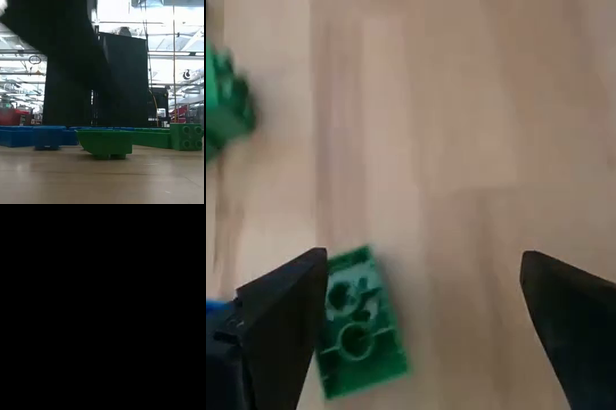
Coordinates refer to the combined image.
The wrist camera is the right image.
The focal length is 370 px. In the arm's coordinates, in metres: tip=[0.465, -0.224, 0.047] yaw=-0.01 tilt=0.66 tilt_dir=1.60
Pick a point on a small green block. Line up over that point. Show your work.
Small green block: at (360, 324)
Where the gripper would land: (419, 289)
Offset right in the picture ≈ -0.023 m
Offset up in the picture ≈ -0.014 m
Picture right, in the arm's axes = (cos(yaw), sin(yaw)) = (cos(-0.01), sin(-0.01)) = (1.000, -0.010)
Picture up, in the arm's axes = (-sin(yaw), cos(yaw)) = (0.010, 1.000)
Move = offset right * picture right + offset up * picture up = -0.023 * (1.000, -0.010) + (-0.014) * (0.010, 1.000) = (-0.023, -0.014) m
Goal = tip + move = (0.465, -0.224) + (-0.023, -0.014) = (0.442, -0.238) m
Length of the move = sqrt((-0.023)^2 + (-0.014)^2) = 0.027 m
Already lined up (within 0.02 m)? 0.027 >= 0.02, so no
